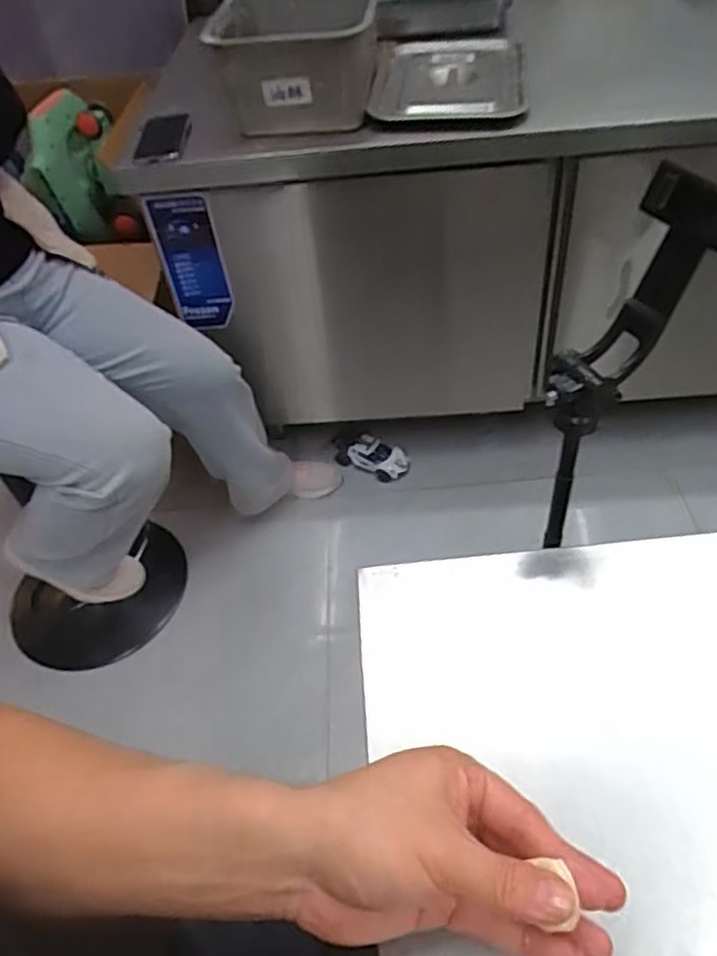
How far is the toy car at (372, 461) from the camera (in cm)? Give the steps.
Edge pixels: (335, 441), (408, 471)
Real span ≈ 19.5 cm
Apparent span = sqrt((408 - 335)^2 + (471 - 441)^2) = 79 px
Focal length ≈ 690 px
Distance = focal length * real span / apparent span = 690 * 19.5 / 79 = 170.3 cm
